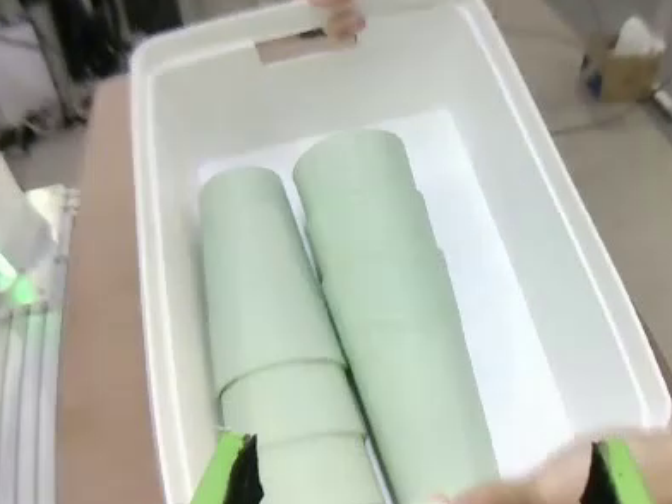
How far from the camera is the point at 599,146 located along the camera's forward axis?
6.665ft

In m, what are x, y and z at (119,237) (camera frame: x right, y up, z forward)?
(-0.261, 0.018, 0.709)

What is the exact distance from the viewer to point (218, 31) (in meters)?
0.419

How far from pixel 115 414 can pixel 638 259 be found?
5.310ft

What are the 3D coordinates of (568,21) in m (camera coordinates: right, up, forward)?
(1.080, 1.098, 2.612)

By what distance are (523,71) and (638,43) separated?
19.41 inches

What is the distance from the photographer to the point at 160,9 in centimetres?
271.0

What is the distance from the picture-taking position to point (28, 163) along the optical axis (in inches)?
90.10

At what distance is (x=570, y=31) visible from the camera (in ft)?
8.352

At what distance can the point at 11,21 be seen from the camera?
2160mm

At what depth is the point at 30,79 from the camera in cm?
224.2

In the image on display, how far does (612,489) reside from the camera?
0.340ft

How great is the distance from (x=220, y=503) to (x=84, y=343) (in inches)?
22.20

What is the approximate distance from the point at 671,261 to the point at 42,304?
1697 millimetres

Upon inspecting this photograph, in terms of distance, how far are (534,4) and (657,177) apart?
1.266 metres

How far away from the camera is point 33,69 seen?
7.307 ft

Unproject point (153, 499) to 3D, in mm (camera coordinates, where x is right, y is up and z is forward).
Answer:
(-166, -219, 503)

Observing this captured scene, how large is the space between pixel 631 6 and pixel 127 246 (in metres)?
2.947
